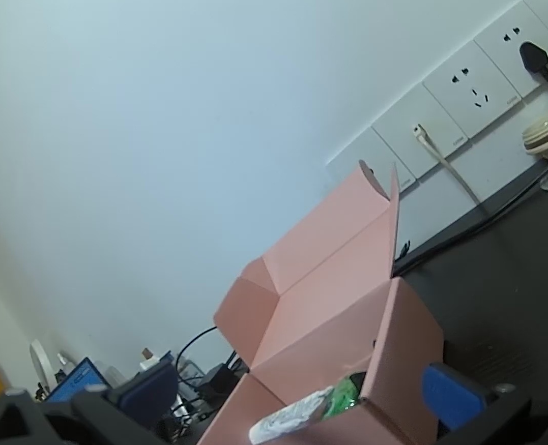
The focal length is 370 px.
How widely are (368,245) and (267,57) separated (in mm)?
314

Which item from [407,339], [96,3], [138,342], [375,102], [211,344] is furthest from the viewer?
[138,342]

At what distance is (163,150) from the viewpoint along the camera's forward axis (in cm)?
62.7

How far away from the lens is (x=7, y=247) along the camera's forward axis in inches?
44.13

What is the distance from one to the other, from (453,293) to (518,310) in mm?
95

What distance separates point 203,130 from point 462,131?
0.376 meters

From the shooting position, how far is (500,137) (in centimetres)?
37.6

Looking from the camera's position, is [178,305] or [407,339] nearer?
[407,339]

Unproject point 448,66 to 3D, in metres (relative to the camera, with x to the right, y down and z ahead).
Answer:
(0.197, -0.189, 0.380)

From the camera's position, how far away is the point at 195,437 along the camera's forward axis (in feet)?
1.574

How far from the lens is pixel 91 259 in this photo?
848 millimetres

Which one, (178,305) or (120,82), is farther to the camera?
(178,305)

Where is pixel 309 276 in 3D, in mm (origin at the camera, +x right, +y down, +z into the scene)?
(36, 55, 380)

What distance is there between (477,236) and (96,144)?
69.5 centimetres

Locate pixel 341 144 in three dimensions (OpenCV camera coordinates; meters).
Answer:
(0.087, -0.104, 0.483)

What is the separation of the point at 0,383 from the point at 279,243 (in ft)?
5.204

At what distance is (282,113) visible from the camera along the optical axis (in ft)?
1.663

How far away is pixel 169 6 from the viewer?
0.519 m

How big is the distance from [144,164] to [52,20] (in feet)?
1.438

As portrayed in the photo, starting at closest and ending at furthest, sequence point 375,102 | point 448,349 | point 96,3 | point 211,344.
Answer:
1. point 448,349
2. point 375,102
3. point 96,3
4. point 211,344

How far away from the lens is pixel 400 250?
1.609 ft

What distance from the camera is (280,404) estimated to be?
318 millimetres

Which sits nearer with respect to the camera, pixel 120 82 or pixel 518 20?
pixel 518 20
